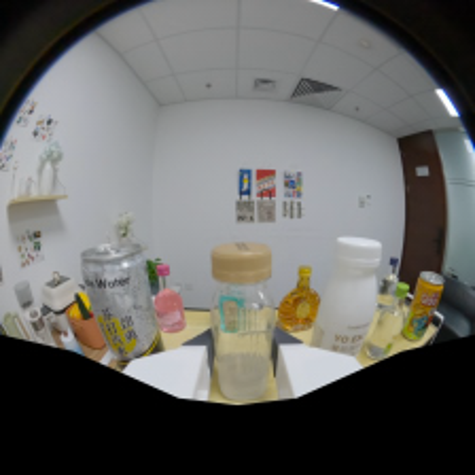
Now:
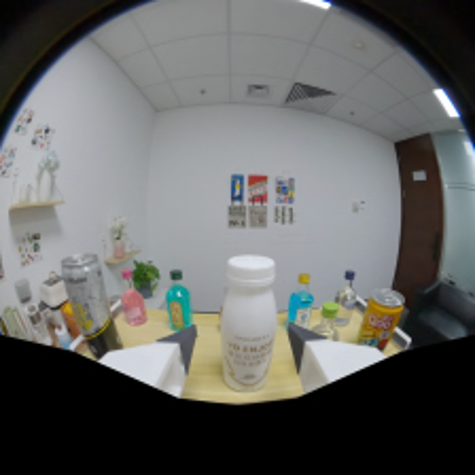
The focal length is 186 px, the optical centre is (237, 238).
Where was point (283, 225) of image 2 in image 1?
[291, 220]
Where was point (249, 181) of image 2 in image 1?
[257, 175]
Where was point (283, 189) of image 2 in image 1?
[291, 183]
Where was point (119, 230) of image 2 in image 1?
[126, 226]
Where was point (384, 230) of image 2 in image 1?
[389, 224]
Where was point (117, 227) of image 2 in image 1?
[123, 224]
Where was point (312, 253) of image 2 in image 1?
[320, 248]
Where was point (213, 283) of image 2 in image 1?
hidden
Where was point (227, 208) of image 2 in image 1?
[236, 203]
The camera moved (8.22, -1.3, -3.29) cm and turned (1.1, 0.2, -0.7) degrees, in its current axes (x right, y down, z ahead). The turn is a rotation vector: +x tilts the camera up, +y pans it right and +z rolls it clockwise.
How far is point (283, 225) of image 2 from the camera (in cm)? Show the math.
In image 1: (291, 220)
Lens distortion: small
With the camera's turn undone = (291, 220) rotated by (-1.1, -0.2, 0.7) degrees = (290, 224)
Disparity in x = 290 - 283 = 7 px, too small to triangulate
Depth ≈ 196.3 cm
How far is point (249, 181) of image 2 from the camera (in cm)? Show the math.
In image 1: (257, 175)
Lens distortion: small
With the camera's turn undone = (257, 175) rotated by (-1.1, -0.2, 0.7) degrees = (257, 179)
Disparity in x = 257 - 249 = 8 px, too small to triangulate
Depth ≈ 189.3 cm
